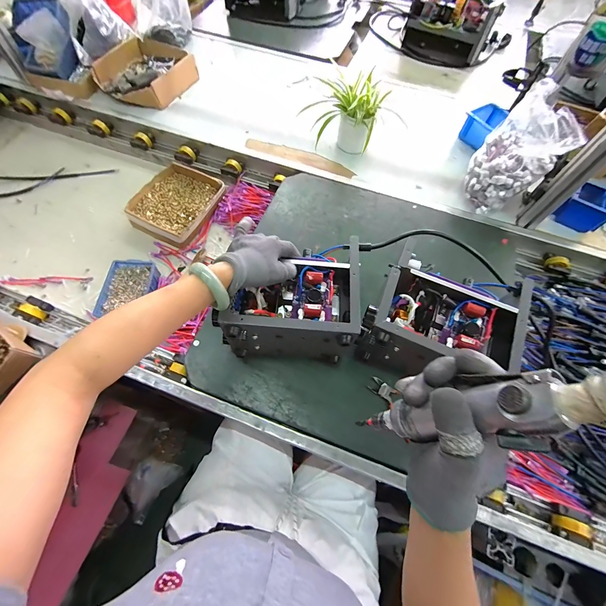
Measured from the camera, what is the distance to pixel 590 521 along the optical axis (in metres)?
0.485

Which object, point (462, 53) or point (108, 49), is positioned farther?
point (462, 53)

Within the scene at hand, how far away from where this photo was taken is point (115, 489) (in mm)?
810

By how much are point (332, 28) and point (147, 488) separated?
6.093 ft

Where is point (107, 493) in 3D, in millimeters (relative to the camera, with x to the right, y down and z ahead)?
(-538, 523, 799)

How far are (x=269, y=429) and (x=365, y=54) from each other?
1295 mm

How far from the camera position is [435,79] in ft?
3.409

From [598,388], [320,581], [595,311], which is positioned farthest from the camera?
[595,311]

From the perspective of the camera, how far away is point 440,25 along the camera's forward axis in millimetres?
1010

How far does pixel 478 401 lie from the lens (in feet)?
0.730

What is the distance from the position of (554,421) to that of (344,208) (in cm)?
62.6

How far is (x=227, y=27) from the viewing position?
3.707ft

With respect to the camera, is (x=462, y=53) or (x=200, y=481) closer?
(x=200, y=481)

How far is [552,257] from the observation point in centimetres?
71.7

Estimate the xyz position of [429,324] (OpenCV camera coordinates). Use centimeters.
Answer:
(19.6, 3.4, 45.1)

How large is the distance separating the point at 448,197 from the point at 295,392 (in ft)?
2.058

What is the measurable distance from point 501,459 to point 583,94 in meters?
1.253

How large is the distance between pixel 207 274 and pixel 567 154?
792mm

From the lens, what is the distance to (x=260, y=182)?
0.826 meters

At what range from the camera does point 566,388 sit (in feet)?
0.617

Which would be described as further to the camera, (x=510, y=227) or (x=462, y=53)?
(x=462, y=53)

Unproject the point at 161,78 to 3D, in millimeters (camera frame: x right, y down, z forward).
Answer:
(-407, -649, 839)

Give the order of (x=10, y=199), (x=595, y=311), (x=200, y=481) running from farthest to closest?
(x=10, y=199)
(x=595, y=311)
(x=200, y=481)
